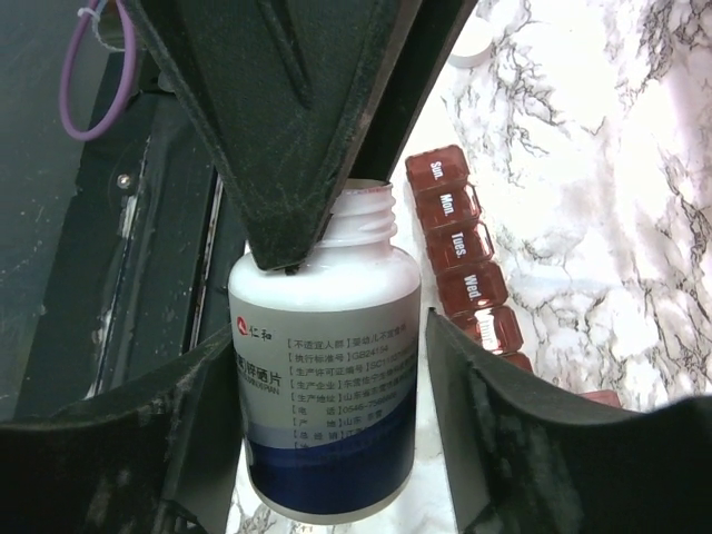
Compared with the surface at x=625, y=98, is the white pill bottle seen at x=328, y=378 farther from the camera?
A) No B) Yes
A
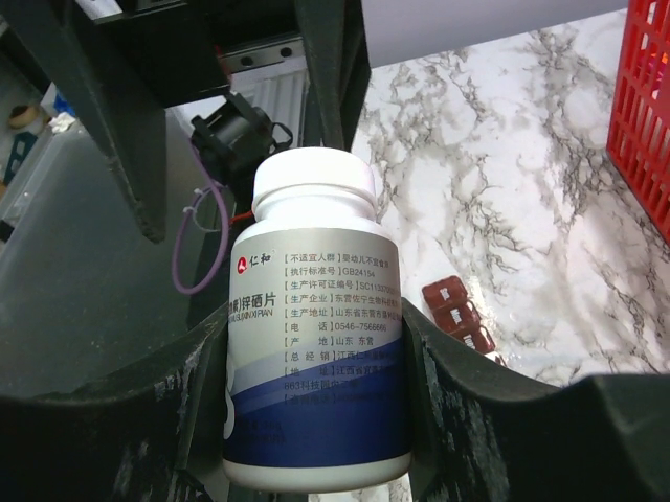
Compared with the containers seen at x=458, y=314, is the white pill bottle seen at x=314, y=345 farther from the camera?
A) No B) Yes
A
